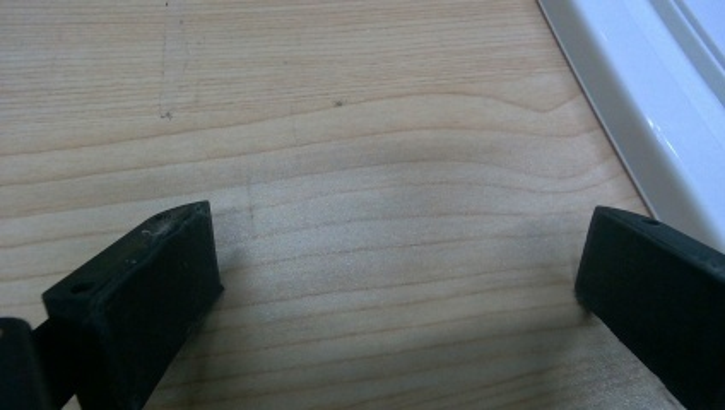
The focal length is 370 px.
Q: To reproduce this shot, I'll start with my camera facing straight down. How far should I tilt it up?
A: 24 degrees.
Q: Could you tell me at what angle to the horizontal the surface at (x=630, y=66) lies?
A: 1 degree.
